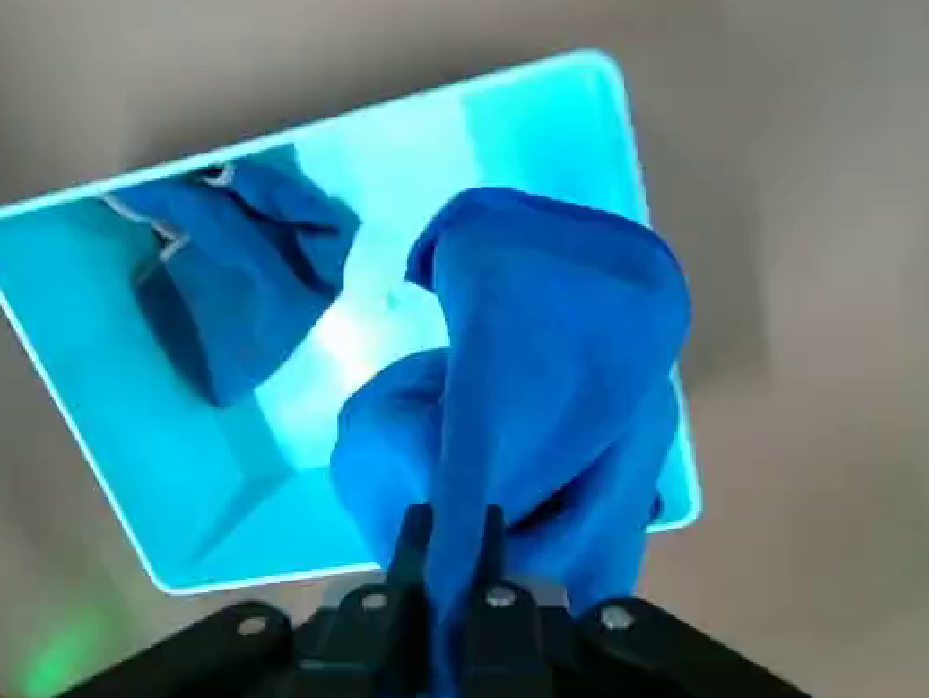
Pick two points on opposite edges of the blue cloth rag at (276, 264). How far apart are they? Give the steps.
Physical size ~ 13.5 cm
Edges: (143, 307), (349, 241)
Apparent size = sqrt((349 - 143)**2 + (307 - 241)**2) = 216 px
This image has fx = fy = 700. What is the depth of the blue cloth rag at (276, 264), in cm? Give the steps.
Depth = focal length * physical size / apparent size = 700 * 13.5 / 216 = 43.8 cm
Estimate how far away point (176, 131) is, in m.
0.411
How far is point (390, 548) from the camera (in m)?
0.171
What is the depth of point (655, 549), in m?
0.488
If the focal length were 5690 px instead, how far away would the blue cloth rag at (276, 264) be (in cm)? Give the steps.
Depth = focal length * physical size / apparent size = 5690 * 13.5 / 216 = 355.6 cm
